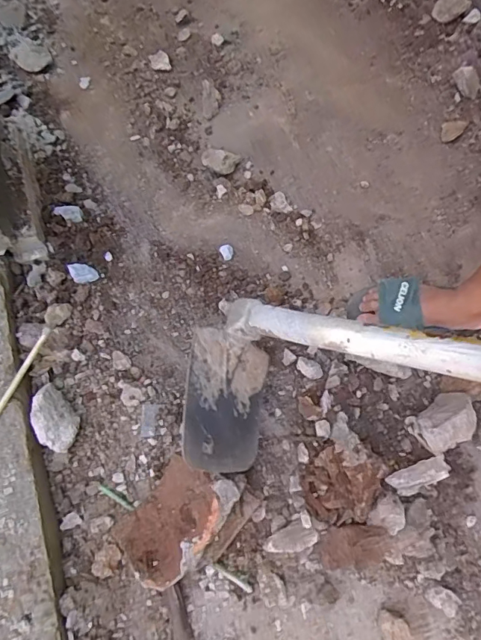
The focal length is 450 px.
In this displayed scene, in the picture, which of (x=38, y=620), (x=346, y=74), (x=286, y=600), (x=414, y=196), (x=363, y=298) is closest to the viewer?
(x=38, y=620)

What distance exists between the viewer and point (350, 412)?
0.76 m

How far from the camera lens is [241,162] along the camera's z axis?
3.078 feet

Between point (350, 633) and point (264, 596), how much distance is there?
14.7cm

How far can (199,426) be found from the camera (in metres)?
0.63

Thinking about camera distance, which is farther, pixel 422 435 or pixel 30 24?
pixel 30 24

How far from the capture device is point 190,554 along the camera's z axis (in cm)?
64.8

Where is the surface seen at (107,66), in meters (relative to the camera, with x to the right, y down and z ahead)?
(-0.304, -0.580, 1.025)

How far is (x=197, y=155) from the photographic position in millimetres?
956

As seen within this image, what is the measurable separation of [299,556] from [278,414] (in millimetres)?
223

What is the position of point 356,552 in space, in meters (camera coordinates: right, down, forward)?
(0.169, 0.338, 0.652)

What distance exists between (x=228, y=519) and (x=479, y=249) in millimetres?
712

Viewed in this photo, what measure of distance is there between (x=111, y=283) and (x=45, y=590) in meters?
0.51

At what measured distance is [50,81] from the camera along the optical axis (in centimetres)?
100.3

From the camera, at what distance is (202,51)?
40.98 inches

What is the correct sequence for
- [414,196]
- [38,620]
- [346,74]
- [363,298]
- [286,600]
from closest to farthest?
[38,620], [286,600], [363,298], [414,196], [346,74]

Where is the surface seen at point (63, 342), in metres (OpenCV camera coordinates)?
(-0.310, 0.040, 0.785)

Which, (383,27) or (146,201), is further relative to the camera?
(383,27)

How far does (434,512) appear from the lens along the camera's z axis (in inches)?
29.32

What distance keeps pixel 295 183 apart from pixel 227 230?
0.18 metres

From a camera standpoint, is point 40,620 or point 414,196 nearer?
point 40,620

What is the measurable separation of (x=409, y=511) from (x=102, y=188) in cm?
82.7

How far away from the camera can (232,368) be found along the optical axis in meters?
0.69
